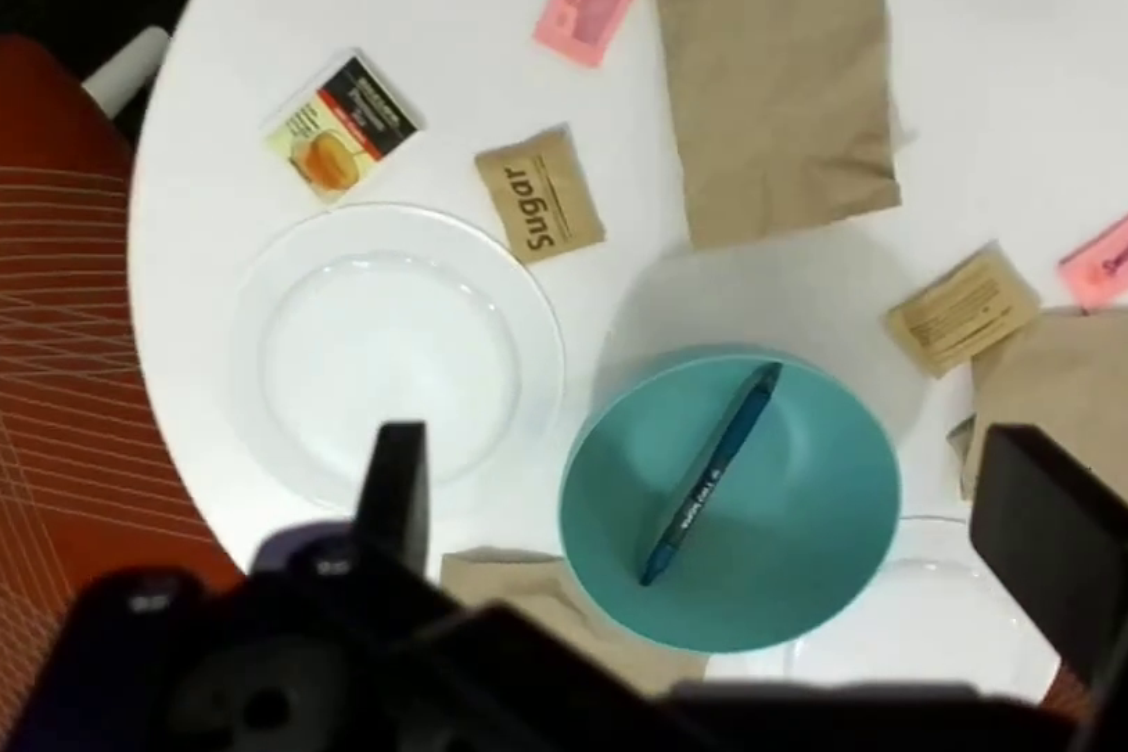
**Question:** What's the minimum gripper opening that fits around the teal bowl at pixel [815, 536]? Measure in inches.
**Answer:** 6.6 inches

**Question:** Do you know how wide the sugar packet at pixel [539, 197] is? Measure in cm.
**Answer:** 4.6 centimetres

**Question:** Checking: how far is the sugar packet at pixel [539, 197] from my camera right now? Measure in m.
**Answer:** 0.511 metres

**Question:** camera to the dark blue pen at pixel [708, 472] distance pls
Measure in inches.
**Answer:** 21.1 inches

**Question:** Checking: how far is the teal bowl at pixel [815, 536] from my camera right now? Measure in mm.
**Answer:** 543 millimetres

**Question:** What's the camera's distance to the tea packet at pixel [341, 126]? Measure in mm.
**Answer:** 501 millimetres

